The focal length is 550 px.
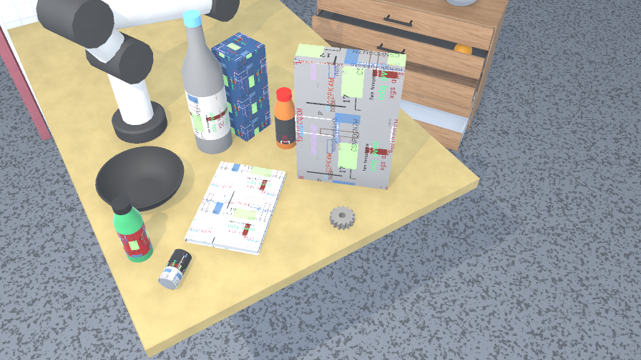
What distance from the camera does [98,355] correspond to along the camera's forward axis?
5.422 ft

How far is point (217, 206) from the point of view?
3.366 feet

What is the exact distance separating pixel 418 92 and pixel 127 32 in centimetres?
117.3

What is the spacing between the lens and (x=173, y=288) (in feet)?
2.996

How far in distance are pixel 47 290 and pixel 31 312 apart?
0.278 feet

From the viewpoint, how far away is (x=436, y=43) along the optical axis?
2.273 m

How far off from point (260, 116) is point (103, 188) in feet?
1.133

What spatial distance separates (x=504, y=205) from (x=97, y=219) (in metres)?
1.533

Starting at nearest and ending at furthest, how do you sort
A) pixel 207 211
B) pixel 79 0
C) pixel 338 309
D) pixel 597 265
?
pixel 79 0
pixel 207 211
pixel 338 309
pixel 597 265

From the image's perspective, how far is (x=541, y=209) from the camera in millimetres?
2062

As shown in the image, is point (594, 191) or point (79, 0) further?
point (594, 191)

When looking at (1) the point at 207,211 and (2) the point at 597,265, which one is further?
(2) the point at 597,265

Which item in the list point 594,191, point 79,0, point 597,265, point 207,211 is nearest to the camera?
point 79,0

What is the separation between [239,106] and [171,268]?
0.365 metres

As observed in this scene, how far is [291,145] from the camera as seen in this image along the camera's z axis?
3.765 ft

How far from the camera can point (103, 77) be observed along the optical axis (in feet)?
4.319

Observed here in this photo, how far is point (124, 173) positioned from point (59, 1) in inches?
13.15

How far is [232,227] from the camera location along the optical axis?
3.257 ft

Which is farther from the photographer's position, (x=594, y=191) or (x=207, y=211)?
(x=594, y=191)

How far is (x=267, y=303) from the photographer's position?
1.779 metres

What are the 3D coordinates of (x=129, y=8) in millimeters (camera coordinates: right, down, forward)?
(-351, -315, 1003)

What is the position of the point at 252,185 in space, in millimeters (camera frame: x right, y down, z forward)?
(-133, 10, 1064)

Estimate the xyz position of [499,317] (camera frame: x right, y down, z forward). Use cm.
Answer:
(57.4, 44.1, 175.1)
